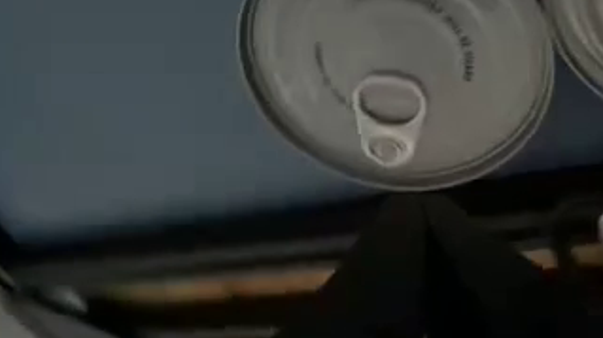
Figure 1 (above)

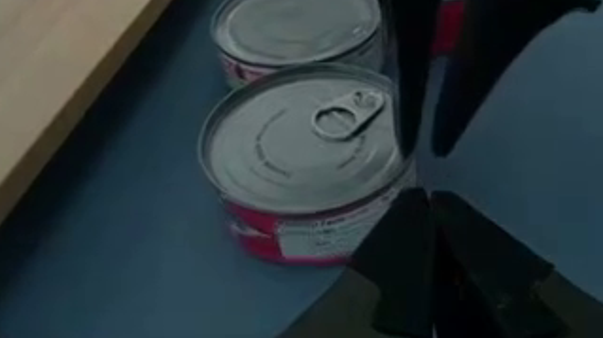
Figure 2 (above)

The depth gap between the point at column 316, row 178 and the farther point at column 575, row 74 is 7 centimeters.
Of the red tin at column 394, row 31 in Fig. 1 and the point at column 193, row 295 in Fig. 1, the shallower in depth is the red tin at column 394, row 31 in Fig. 1.
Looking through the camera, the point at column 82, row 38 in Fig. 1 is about 23 centimeters away.
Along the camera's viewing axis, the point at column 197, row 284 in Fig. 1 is 29 centimeters out.
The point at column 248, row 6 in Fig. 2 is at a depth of 31 centimeters.
